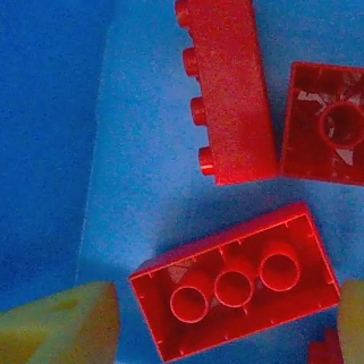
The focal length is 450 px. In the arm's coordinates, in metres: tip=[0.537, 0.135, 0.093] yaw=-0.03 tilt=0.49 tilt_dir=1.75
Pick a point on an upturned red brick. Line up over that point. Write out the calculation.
Upturned red brick: at (238, 281)
Where the gripper would land: (245, 246)
Offset right in the picture: about -0.003 m
Offset up in the picture: about -0.011 m
Picture right, in the arm's axes = (cos(yaw), sin(yaw)) = (cos(-0.03), sin(-0.03)) = (1.000, -0.030)
Picture up, in the arm's axes = (-sin(yaw), cos(yaw)) = (0.030, 1.000)
Move = offset right * picture right + offset up * picture up = -0.003 * (1.000, -0.030) + (-0.011) * (0.030, 1.000) = (-0.003, -0.011) m
New position = tip + move = (0.537, 0.135) + (-0.003, -0.011) = (0.534, 0.124) m
Distance to move = sqrt((-0.003)^2 + (-0.011)^2) = 0.011 m
Already lined up (within 0.02 m)? 0.011 < 0.02, so yes
